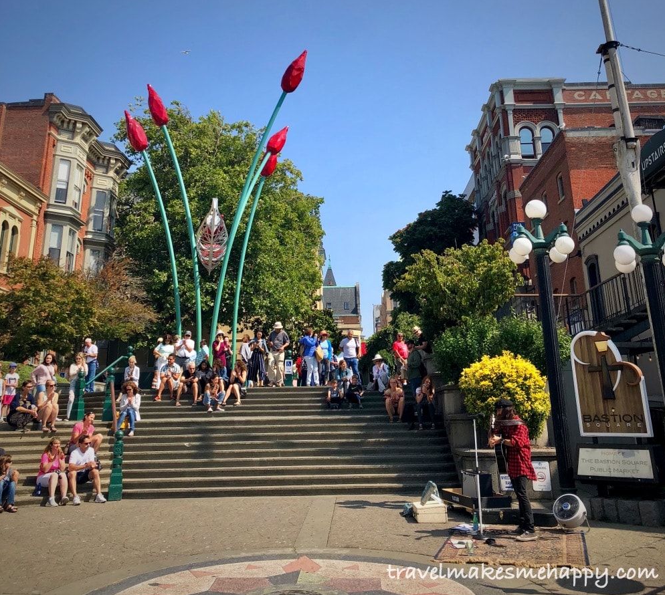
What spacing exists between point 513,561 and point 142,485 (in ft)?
25.1

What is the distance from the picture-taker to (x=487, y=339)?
11.9m

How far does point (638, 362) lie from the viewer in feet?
49.8

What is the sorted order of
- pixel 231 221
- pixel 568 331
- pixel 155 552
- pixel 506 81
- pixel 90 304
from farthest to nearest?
pixel 506 81, pixel 231 221, pixel 90 304, pixel 568 331, pixel 155 552

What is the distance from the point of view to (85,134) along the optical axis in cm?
3139

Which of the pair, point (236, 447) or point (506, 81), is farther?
point (506, 81)

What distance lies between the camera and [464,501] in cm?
819

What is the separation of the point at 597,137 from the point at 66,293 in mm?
23176

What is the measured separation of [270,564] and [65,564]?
242cm

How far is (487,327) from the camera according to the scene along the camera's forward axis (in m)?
12.2

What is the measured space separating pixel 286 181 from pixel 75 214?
12.1 m

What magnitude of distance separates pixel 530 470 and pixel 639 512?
179 cm

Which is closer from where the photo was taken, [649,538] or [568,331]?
[649,538]

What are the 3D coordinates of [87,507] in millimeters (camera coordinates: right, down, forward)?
(-4309, 3697, 9656)

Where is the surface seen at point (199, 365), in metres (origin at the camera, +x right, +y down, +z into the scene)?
(-3.81, 1.94, 15.67)

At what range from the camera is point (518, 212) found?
107ft

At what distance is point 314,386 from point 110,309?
12.8 metres

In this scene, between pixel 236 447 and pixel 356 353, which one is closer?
pixel 236 447

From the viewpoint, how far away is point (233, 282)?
27.8m

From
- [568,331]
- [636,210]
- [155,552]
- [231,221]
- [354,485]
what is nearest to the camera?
[155,552]

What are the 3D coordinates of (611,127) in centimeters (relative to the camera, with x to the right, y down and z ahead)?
(1335, -816, 2629)

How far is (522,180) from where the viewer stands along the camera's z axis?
107 feet

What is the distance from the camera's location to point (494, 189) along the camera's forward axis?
118 feet
